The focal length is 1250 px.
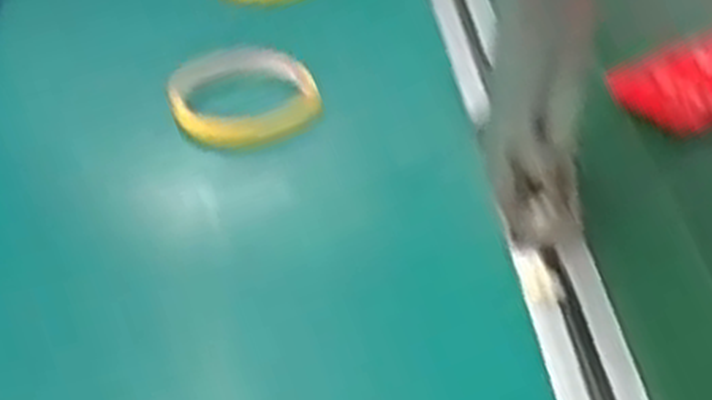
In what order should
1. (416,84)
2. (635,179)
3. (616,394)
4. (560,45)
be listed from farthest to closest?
(416,84), (635,179), (560,45), (616,394)

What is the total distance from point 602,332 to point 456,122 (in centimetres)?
65.5

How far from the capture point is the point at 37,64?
0.978 m

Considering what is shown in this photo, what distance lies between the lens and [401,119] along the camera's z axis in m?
1.237

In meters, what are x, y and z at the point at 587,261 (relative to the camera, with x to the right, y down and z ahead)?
(0.112, 0.030, 0.614)

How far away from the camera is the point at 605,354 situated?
0.573 meters

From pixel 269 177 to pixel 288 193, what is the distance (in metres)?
0.024

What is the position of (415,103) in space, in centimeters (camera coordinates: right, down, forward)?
(5.8, -9.4, 123.2)

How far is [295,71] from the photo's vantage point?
75.4 centimetres

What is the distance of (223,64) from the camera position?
0.775 m

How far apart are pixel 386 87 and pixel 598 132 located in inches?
20.19

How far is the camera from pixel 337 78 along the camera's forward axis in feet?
3.995

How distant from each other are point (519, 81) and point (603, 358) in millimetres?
148

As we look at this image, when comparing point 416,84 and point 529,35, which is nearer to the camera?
point 529,35

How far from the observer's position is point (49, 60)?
976mm

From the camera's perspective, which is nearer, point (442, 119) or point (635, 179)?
point (635, 179)

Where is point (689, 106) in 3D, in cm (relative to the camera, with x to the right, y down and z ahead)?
(19.1, -5.3, 73.5)

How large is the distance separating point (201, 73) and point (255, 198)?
0.428 m

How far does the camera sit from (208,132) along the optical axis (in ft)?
2.382

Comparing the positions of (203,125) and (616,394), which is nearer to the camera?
(616,394)

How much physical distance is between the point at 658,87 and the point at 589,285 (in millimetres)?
177

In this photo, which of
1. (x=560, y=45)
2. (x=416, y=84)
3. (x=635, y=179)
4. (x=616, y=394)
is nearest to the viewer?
(x=616, y=394)

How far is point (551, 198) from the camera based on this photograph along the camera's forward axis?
0.638 metres
